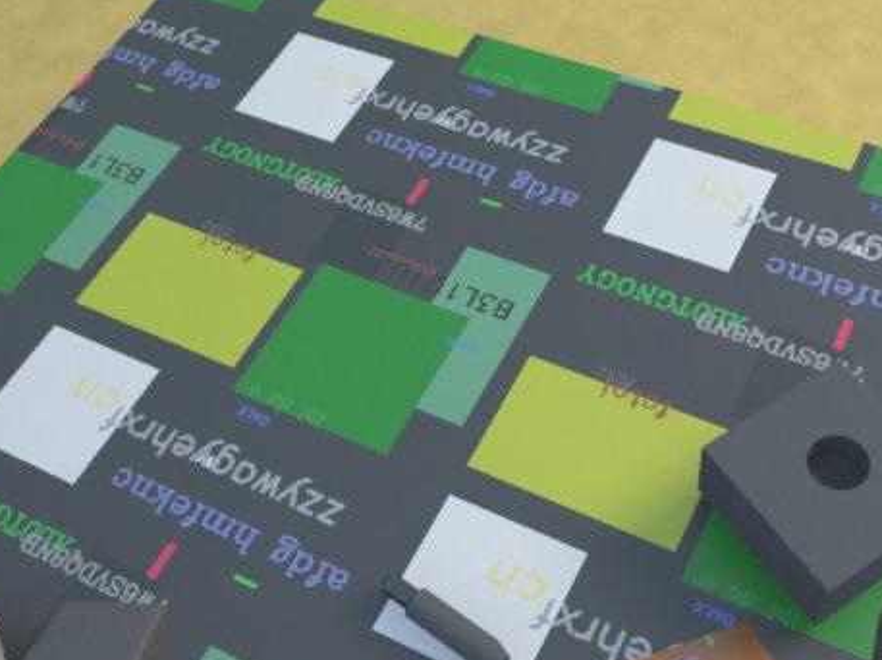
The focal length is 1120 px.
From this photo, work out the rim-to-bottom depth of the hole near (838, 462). Approx. 0.013 metres
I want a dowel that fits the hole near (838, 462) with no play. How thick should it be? Approx. 0.021 metres
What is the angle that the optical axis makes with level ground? Approx. 54 deg
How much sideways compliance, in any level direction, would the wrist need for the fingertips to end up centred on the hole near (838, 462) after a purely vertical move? Approx. 0.175 metres
